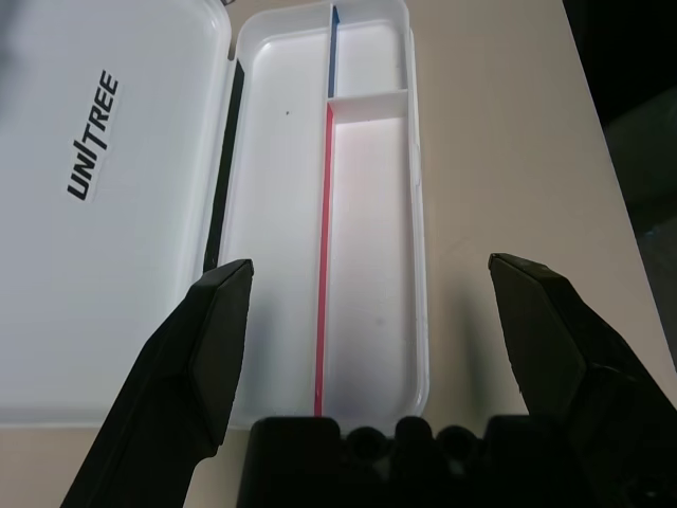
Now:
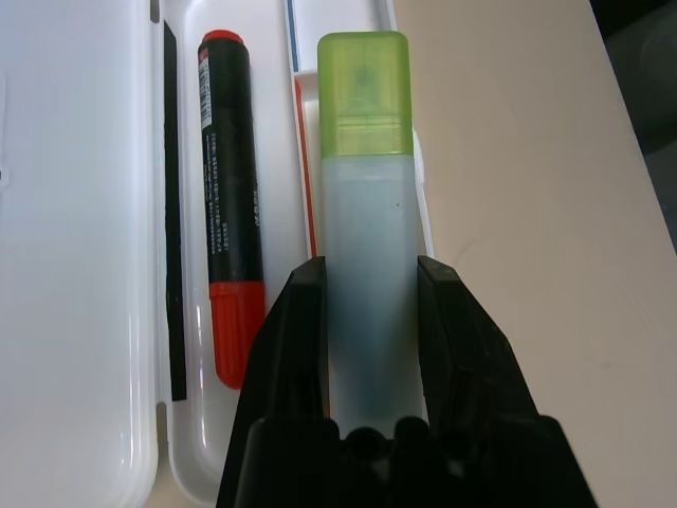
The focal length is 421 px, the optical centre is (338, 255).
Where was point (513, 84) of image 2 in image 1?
[507, 117]
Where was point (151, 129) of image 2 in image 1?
[215, 133]
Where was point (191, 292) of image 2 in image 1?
[225, 255]
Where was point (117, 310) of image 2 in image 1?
[167, 256]
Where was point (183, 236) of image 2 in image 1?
[226, 213]
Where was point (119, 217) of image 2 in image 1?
[180, 190]
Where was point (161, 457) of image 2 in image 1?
hidden
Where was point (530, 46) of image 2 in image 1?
[524, 89]
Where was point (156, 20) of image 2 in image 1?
[231, 58]
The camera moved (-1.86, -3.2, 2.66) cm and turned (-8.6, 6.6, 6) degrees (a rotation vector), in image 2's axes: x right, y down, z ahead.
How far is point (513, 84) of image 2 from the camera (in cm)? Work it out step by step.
In image 1: (507, 117)
Lens distortion: small
Corrected for the turn = (507, 117) rotated by (8.6, -6.6, -6) degrees = (443, 34)
Disparity in x = 443 - 513 = -70 px
Pixels from centre = 443 - 338 = 105 px
Depth = (focal length * move right - pixels from centre * move ahead) / disparity = (421 * (-1.86) - 105 * 2.66) / (-70) = (-783.06 - 279.3) / (-70) = -1062.36 / (-70) = 15.2 cm
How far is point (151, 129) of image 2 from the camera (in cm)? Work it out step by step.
In image 1: (215, 133)
Lens distortion: small
Corrected for the turn = (215, 133) rotated by (8.6, -6.6, -6) degrees = (134, 71)
Disparity in y = 71 - 129 = -58 px
Pixels from centre = 71 - 255 = -184 px
Depth = (focal length * move down - pixels from centre * move ahead) / disparity = (421 * (-3.2) - (-184) * 2.66) / (-58) = (-1347.2 - (-489.44)) / (-58) = -857.76 / (-58) = 14.8 cm
